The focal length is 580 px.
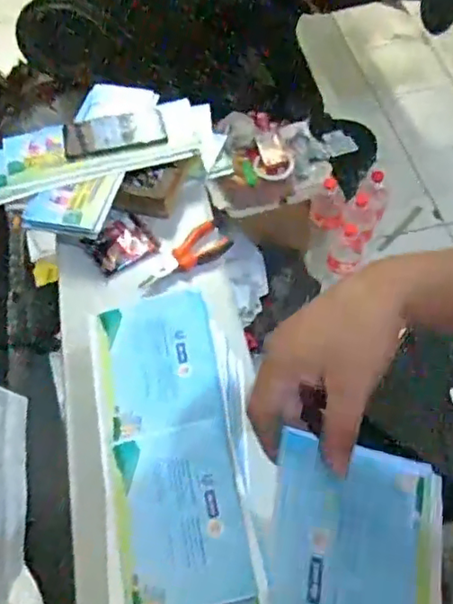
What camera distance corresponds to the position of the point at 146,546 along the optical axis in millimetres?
500

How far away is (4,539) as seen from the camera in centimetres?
72.2

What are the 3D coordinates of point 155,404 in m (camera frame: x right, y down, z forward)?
(-0.068, 0.099, 0.567)

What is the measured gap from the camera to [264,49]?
1.556m

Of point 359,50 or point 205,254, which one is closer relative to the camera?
point 205,254

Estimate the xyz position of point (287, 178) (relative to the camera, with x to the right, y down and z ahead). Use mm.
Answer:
(149, -304, 1412)

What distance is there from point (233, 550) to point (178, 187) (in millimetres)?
601

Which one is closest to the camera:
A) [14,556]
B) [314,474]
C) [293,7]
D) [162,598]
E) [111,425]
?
[314,474]

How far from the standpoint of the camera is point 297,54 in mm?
1570

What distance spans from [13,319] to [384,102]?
1684mm

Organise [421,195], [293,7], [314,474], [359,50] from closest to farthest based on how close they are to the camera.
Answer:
[314,474], [293,7], [421,195], [359,50]

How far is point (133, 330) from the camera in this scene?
2.077 ft

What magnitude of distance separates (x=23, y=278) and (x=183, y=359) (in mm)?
567

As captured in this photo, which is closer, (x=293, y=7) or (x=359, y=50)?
(x=293, y=7)

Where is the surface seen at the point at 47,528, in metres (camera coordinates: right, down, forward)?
(-0.240, 0.303, 0.798)

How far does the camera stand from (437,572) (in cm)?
36.1

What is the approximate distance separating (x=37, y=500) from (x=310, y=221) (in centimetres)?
95.6

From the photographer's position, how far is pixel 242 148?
4.870ft

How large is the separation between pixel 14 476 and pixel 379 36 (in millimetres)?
2156

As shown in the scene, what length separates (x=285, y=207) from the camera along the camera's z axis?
1.469 meters

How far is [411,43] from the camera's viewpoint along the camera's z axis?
7.400ft

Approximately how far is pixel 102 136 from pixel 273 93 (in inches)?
36.19

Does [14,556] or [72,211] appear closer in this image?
[14,556]
